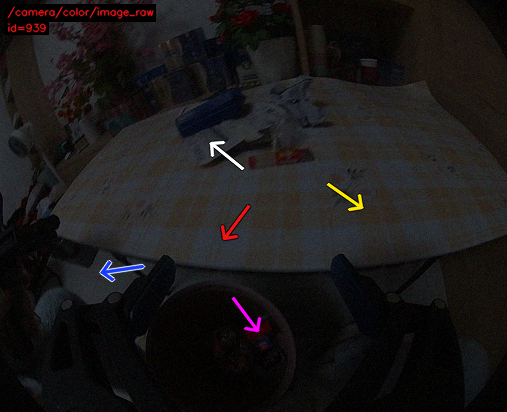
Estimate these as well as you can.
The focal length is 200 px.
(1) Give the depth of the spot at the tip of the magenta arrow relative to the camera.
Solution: About 0.359m from the camera.
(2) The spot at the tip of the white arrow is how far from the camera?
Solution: I'd say 0.277m.
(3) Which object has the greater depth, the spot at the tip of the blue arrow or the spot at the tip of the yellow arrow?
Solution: I'd go with the spot at the tip of the blue arrow.
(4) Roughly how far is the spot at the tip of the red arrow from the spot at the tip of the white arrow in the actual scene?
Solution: I get 0.157m.
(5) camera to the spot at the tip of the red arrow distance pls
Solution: About 0.187m.
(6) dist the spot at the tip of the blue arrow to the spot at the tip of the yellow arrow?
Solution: Approximately 1.162m.
